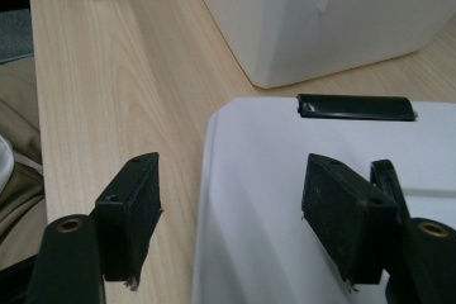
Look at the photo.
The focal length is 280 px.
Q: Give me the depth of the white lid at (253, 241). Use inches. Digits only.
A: 5.2
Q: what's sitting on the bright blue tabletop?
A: the tabletop isn't blue, it's light wood grain, and it has white plastic containers on it.
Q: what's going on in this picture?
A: a black gripper is hovering over a white plastic lid with a dark latch on a light wood table, with another white container behind it and someone's tan pants at the left edge.
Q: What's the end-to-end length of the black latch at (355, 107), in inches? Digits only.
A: 2.7
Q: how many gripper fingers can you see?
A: two
